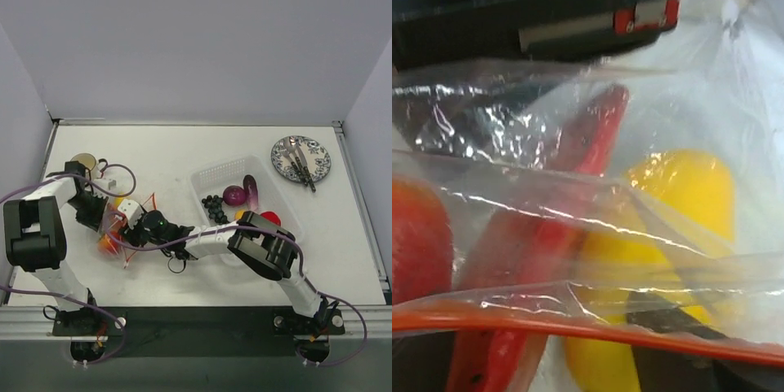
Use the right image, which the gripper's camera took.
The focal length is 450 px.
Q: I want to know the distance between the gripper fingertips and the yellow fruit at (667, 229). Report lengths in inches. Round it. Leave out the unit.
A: 2
